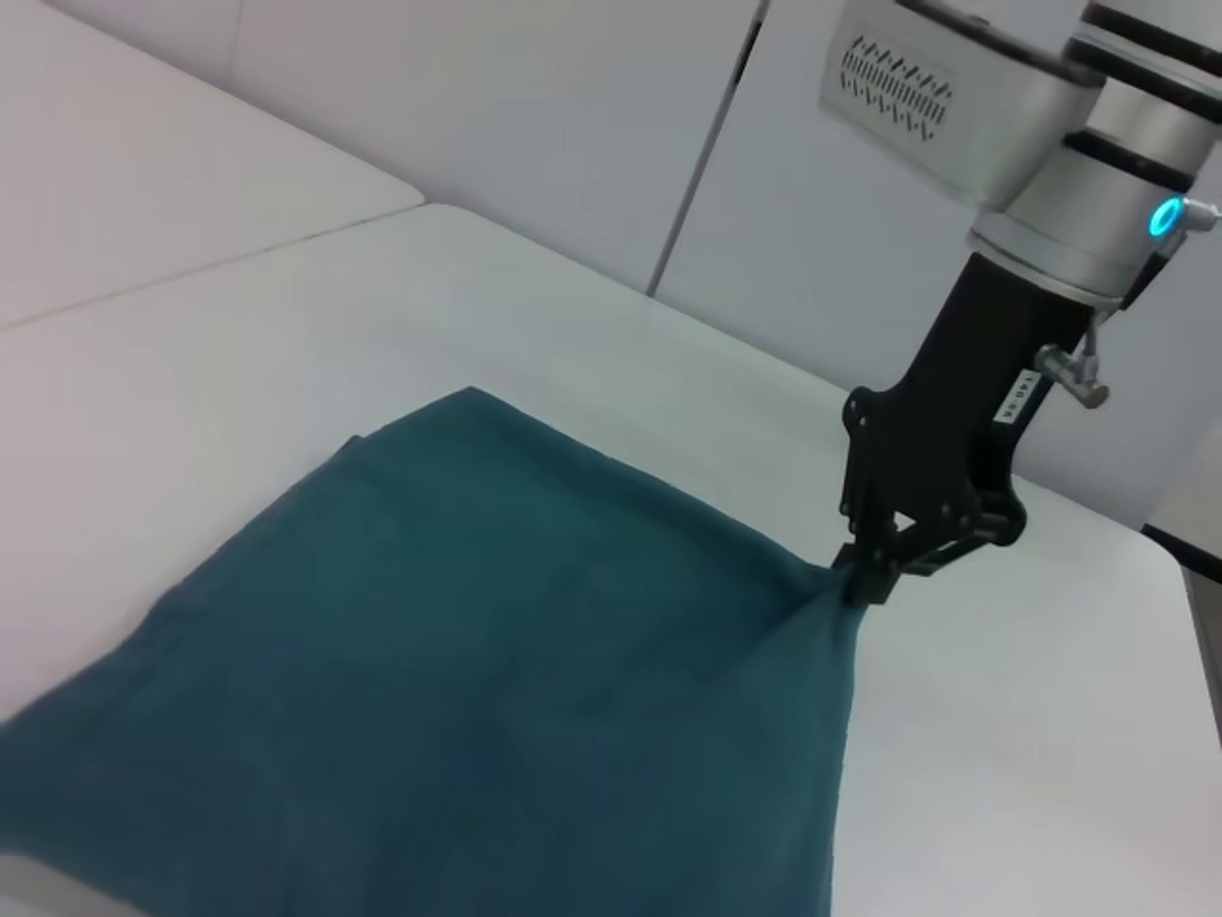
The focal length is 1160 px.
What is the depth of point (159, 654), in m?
0.377
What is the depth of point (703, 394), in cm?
71.9
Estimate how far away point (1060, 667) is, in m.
0.574
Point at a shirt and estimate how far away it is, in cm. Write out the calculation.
Position in the image: (459, 648)
Edge pixels: (107, 653), (854, 653)
Span in pixels = 854 - 107 = 747 px
Real span ≈ 29.7 cm
Depth = focal length × real span / span in pixels = 1160 × 29.7 / 747 = 46.1 cm
